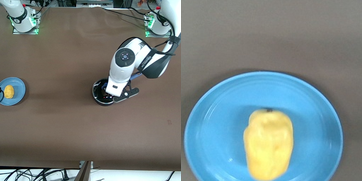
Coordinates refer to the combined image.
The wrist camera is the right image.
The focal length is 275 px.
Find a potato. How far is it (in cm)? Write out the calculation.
Pixel: (268, 145)
Edge pixels: (244, 145), (292, 145)
Size in pixels = 292 − 244 = 48 px
True size ≈ 5.6 cm
Depth = focal length × true size / size in pixels = 275 × 5.6 / 48 = 32.1 cm
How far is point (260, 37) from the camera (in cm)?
31.1
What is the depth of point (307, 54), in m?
0.321
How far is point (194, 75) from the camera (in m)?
0.325
